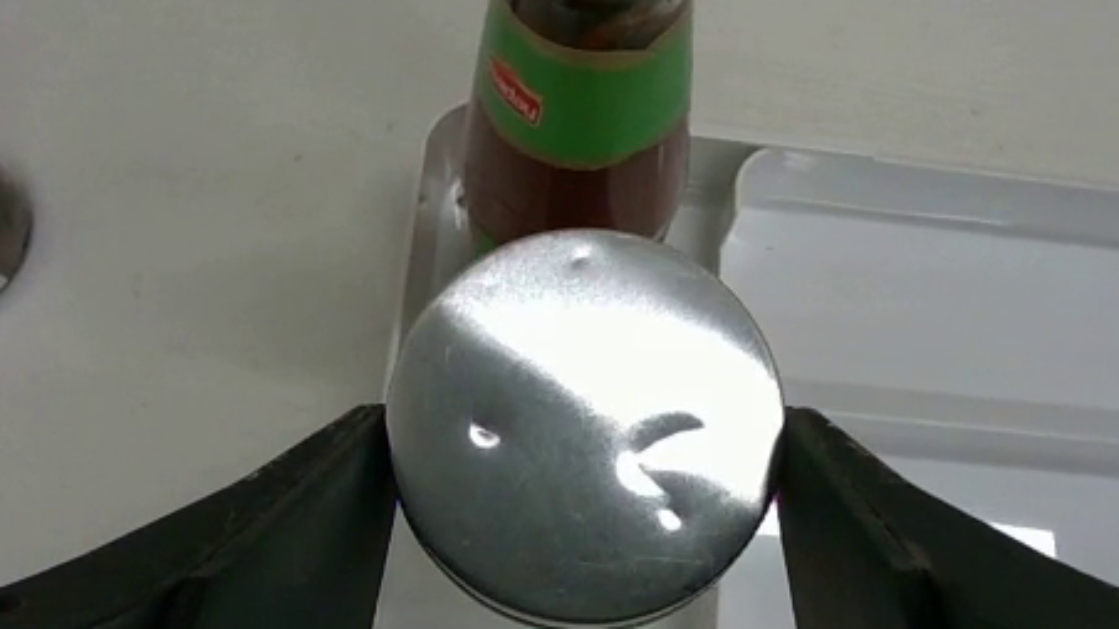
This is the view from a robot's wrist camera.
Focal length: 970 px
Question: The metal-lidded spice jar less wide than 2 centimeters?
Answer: nope

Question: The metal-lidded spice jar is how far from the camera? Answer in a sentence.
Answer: The metal-lidded spice jar sits about 13.3 centimeters away.

